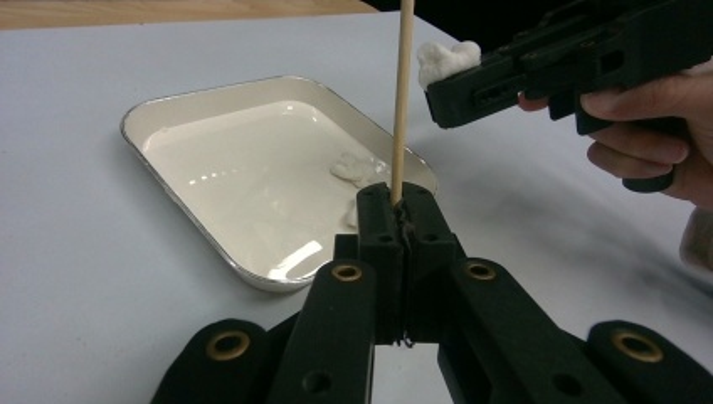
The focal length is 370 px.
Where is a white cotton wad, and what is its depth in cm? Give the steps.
Location: (446, 59)
Opposite edges: (418, 69), (475, 43)
Span in the image = √((475 − 418)² + (69 − 43)²) = 63 px
True span ≈ 2.9 cm
Depth = focal length × true span ÷ span in the image = 370 × 2.9 ÷ 63 = 17.0 cm
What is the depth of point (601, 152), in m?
0.212
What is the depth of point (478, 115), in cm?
18.0
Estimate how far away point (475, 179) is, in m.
0.292
